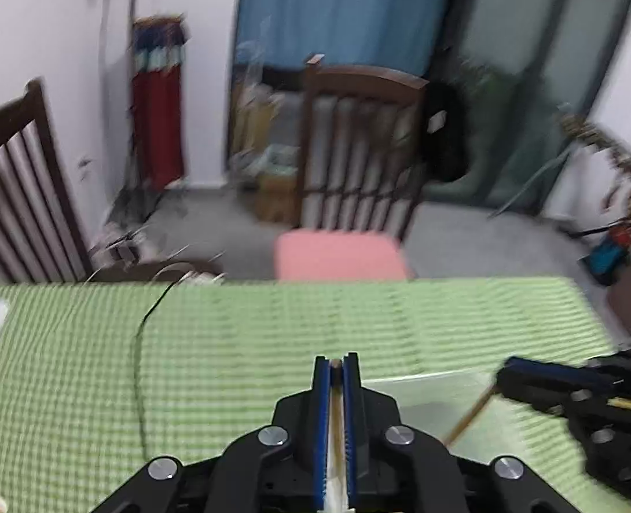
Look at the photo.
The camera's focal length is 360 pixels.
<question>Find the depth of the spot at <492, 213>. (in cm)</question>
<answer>234.6 cm</answer>
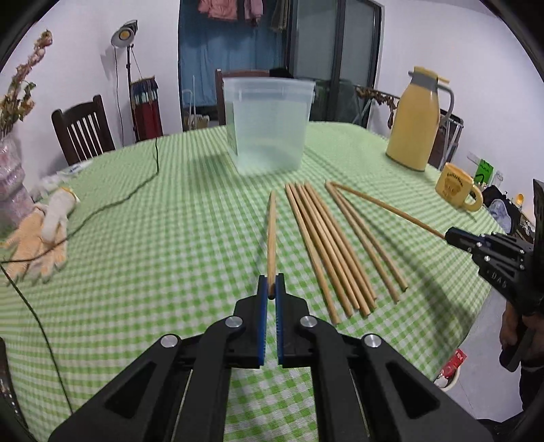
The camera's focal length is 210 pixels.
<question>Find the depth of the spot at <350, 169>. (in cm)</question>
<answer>42.6 cm</answer>
